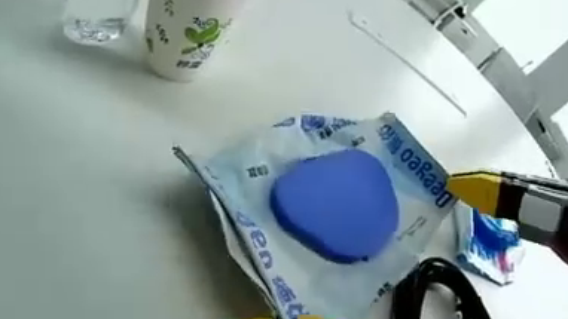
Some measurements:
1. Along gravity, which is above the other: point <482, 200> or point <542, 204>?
Point <542, 204>.
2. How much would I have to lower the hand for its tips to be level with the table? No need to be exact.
26 millimetres.
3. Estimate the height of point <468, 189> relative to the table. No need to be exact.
59 millimetres.
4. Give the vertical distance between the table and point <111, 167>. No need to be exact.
0 millimetres.
